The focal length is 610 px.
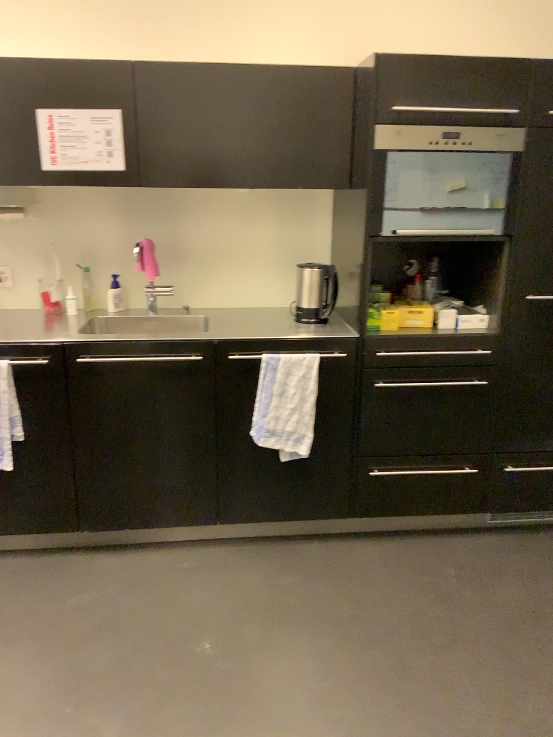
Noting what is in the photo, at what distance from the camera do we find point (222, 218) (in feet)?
9.12

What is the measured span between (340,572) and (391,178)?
1507 mm

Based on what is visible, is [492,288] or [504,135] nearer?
[504,135]

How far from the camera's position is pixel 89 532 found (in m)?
2.46

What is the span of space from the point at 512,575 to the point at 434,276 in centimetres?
130

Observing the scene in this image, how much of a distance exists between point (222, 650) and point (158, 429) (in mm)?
831

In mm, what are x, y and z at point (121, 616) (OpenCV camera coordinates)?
(-534, 885, 2115)

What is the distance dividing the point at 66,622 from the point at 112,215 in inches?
65.4

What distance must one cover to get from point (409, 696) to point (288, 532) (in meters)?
0.88

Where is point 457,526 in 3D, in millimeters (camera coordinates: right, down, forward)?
(799, 728, 2672)

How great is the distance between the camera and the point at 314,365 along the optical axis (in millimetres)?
2369

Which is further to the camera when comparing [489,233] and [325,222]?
[325,222]

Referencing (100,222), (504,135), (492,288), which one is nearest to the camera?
(504,135)

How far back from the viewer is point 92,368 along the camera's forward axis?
2266mm

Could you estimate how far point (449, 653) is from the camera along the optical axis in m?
1.97

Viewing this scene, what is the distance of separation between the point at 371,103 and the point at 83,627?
2.04 metres

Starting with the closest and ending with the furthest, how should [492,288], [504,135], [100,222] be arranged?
1. [504,135]
2. [492,288]
3. [100,222]

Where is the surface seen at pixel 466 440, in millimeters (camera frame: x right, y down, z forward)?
(795, 333, 2541)

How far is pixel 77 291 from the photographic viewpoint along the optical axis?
2777mm

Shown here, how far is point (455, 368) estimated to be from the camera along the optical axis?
8.01 feet

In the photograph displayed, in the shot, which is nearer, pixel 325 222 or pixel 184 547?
pixel 184 547

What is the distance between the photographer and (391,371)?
2.42 meters

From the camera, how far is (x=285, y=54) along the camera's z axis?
2584 millimetres
